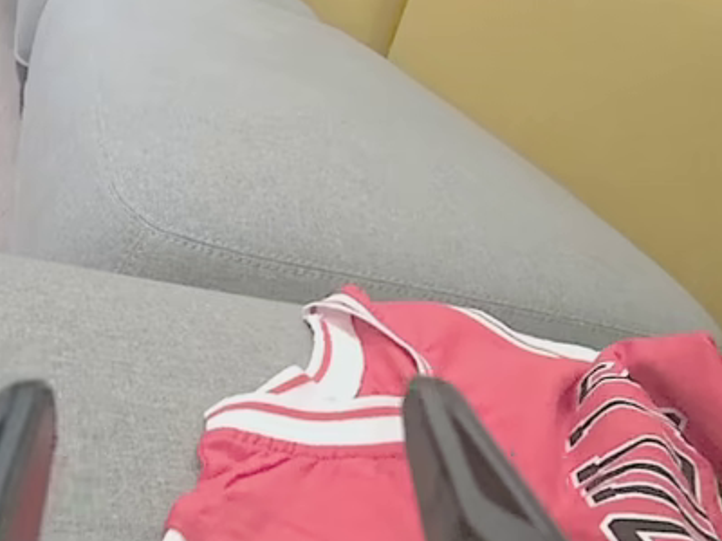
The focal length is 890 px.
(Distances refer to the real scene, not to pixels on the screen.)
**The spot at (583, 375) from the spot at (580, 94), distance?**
I get 803 mm.

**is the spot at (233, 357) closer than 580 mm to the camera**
Yes.

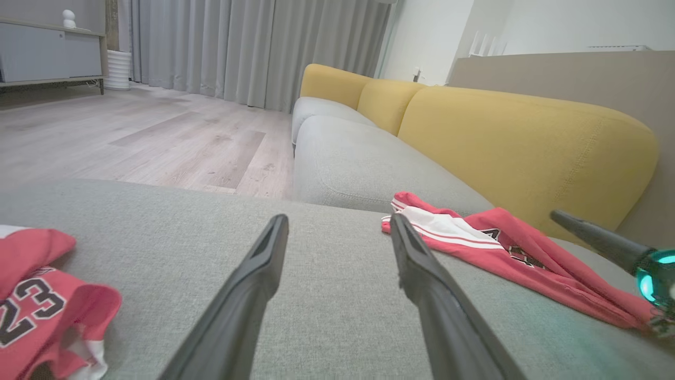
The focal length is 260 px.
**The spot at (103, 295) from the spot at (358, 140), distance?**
I get 927 mm.

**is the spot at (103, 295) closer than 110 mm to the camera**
No.

